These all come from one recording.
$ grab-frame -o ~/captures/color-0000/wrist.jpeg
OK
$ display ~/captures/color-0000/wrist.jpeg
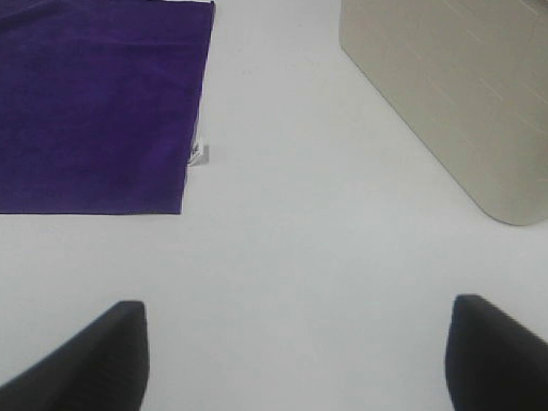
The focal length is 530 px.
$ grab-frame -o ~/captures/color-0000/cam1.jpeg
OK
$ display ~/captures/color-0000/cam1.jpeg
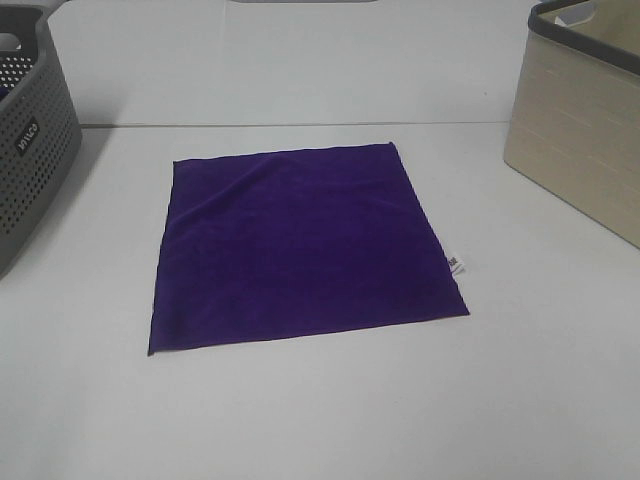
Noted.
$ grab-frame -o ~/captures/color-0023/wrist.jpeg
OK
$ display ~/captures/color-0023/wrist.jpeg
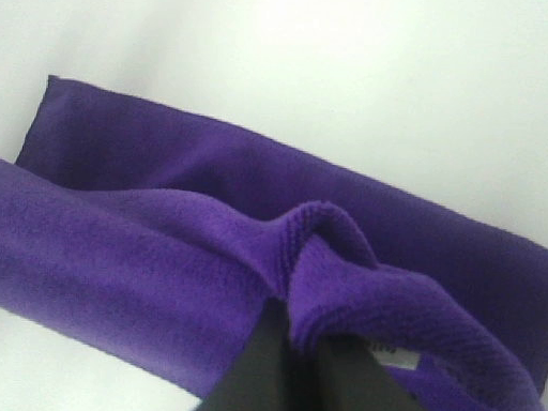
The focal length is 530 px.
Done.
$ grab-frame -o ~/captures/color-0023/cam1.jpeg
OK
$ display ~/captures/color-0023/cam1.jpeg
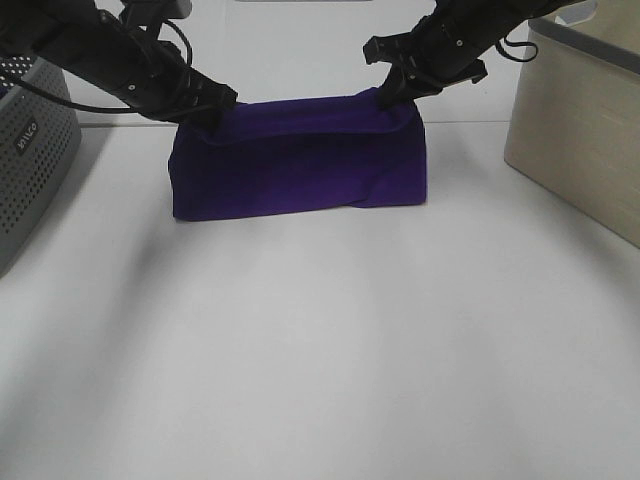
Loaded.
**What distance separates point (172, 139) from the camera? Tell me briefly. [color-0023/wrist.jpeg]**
Maybe 29.7cm.

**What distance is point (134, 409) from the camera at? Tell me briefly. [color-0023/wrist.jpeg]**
Roughly 28.8cm from the viewpoint.

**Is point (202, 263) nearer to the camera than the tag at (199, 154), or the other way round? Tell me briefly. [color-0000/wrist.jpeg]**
That's point (202, 263).

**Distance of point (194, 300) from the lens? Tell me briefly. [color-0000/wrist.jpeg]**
The depth is 39.4cm.

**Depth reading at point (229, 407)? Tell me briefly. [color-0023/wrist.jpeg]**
Estimated at 7.6cm.

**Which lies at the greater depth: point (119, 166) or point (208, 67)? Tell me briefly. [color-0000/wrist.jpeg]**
It would be point (208, 67).

